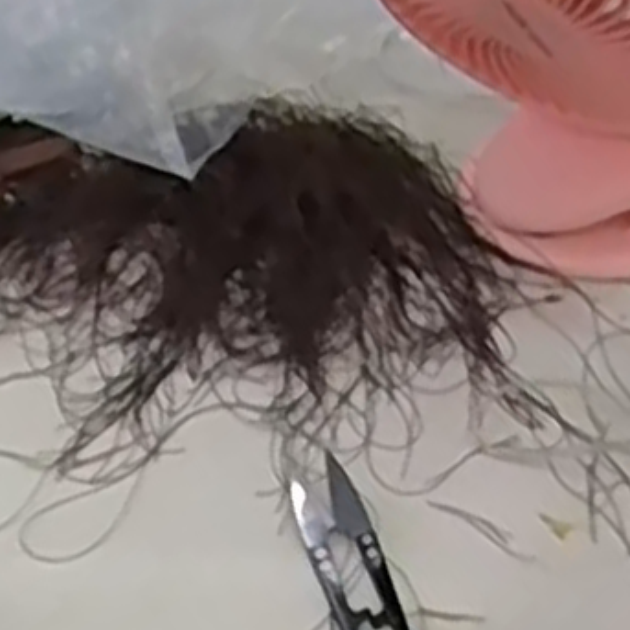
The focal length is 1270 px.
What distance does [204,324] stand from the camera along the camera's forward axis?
0.482 meters

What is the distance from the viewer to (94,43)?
0.446 meters

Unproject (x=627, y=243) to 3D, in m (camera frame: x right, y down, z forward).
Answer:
(0.123, -0.028, 0.504)

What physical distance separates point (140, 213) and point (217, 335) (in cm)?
6.3

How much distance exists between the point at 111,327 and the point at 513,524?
0.165m

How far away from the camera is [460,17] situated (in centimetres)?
46.0

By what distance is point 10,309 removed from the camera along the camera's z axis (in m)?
0.489

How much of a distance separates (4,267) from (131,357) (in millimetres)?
71

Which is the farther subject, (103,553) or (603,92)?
(603,92)

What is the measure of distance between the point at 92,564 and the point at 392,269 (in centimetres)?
16.3

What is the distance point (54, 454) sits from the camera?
0.443m

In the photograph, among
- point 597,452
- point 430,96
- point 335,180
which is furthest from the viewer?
point 430,96

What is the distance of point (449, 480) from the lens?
43.9cm

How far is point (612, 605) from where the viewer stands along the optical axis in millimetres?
408

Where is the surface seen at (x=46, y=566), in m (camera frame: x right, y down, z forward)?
(-0.087, 0.081, 0.412)

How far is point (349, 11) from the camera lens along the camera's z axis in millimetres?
570

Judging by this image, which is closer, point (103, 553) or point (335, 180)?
point (103, 553)

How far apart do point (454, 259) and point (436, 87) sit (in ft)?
0.400

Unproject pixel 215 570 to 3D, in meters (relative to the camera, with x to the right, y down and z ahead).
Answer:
(-0.032, 0.083, 0.415)

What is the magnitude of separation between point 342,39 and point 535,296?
0.162 m

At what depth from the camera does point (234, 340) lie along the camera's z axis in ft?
1.574

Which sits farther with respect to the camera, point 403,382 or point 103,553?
point 403,382

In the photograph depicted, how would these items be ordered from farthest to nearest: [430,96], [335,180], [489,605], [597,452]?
1. [430,96]
2. [335,180]
3. [597,452]
4. [489,605]
